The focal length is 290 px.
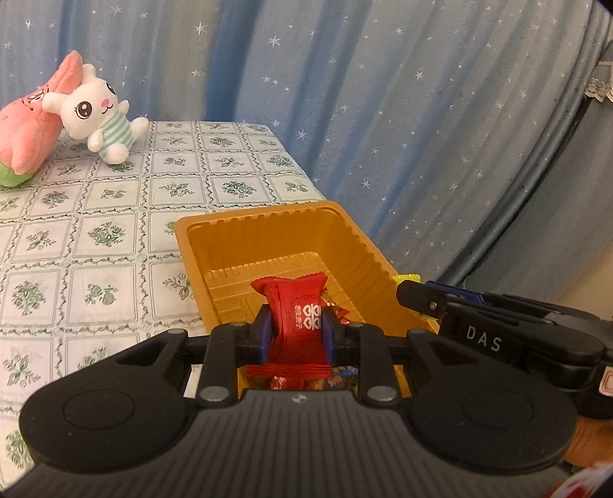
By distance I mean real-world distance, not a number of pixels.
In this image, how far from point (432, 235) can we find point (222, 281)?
101.4cm

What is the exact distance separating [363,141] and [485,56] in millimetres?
510

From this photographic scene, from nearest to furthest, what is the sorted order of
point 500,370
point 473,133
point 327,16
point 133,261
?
point 500,370
point 133,261
point 327,16
point 473,133

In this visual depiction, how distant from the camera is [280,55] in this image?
57.3 cm

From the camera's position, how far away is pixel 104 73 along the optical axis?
19.30 inches

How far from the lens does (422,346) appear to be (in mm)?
83

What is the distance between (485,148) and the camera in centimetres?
82.4

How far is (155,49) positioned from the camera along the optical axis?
50.6 centimetres

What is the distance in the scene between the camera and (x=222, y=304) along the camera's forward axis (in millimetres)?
288

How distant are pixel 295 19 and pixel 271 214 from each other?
0.51 metres

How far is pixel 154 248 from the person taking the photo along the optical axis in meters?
0.31

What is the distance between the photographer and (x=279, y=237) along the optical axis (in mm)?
343

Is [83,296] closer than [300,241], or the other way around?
[83,296]

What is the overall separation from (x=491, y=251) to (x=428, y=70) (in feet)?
2.49

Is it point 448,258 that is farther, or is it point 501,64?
point 448,258

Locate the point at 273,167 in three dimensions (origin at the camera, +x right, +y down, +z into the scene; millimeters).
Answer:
(-46, -138, 511)

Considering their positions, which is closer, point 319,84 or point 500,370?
point 500,370

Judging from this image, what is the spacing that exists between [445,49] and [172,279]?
0.78 metres

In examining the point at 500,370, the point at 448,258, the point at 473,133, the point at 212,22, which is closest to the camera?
the point at 500,370

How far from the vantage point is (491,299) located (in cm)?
15.9

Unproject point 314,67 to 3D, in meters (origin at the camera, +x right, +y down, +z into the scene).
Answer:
(0.040, -0.440, 0.626)

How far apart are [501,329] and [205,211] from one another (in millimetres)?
361

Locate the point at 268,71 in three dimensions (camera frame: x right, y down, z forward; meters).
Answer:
(-0.073, -0.413, 0.601)
